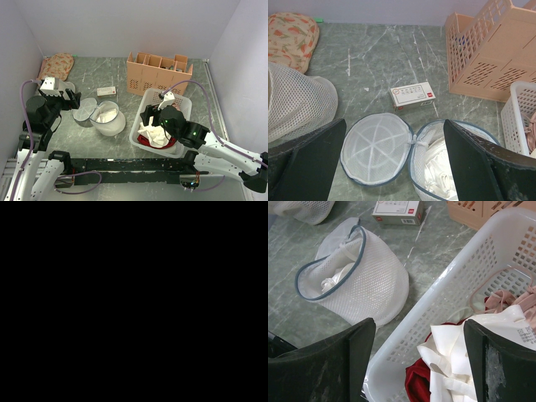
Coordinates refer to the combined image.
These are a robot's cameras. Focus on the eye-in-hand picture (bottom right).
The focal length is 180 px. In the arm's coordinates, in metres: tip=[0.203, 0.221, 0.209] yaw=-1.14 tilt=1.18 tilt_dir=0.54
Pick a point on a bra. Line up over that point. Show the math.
Bra: pixel (454, 347)
Going straight down, the gripper lands at: (444, 337)
Gap right in the picture: about 0.015 m
Gap up in the picture: about -0.015 m
Picture right, in the arm's axes = (cos(yaw), sin(yaw)) = (cos(-1.14), sin(-1.14)) = (0.418, -0.909)
Picture up, in the arm's axes = (-sin(yaw), cos(yaw)) = (0.909, 0.418)
Move = gap right * picture right + gap up * picture up = 0.015 * (0.418, -0.909) + (-0.015) * (0.909, 0.418) = (-0.007, -0.020) m
Goal = tip + move = (0.203, 0.221) + (-0.007, -0.020) = (0.196, 0.201) m
Length of the move = sqrt((-0.007)^2 + (-0.020)^2) = 0.021 m
Lined up already (within 0.02 m)? 0.021 >= 0.02, so no
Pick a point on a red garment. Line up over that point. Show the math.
Red garment: pixel (419, 381)
Going straight down, the gripper lands at: (444, 337)
Gap right in the picture: about -0.046 m
Gap up in the picture: about -0.064 m
Picture right, in the arm's axes = (cos(yaw), sin(yaw)) = (cos(-1.14), sin(-1.14)) = (0.418, -0.909)
Picture up, in the arm's axes = (-sin(yaw), cos(yaw)) = (0.909, 0.418)
Move = gap right * picture right + gap up * picture up = -0.046 * (0.418, -0.909) + (-0.064) * (0.909, 0.418) = (-0.077, 0.015) m
Goal = tip + move = (0.203, 0.221) + (-0.077, 0.015) = (0.126, 0.236) m
Length of the move = sqrt((-0.077)^2 + 0.015^2) = 0.078 m
Lined up already (within 0.02 m)? 0.078 >= 0.02, so no
